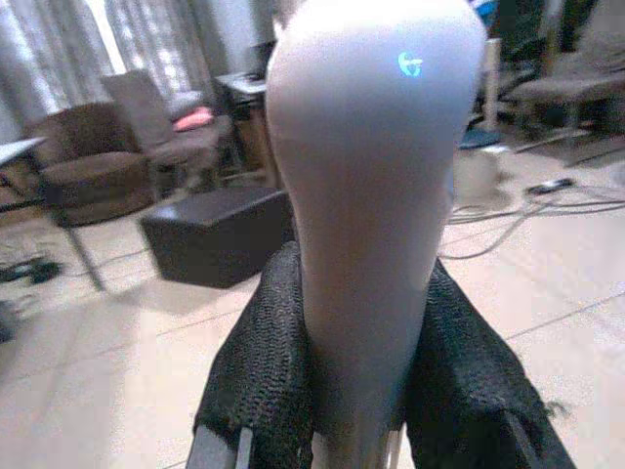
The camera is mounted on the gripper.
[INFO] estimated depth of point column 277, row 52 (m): 0.068
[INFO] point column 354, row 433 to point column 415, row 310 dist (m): 0.026
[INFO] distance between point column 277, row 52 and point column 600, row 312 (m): 1.304
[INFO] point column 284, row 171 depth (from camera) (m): 0.065
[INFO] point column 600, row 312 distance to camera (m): 1.081
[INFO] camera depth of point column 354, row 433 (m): 0.069
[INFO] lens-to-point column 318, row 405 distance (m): 0.067
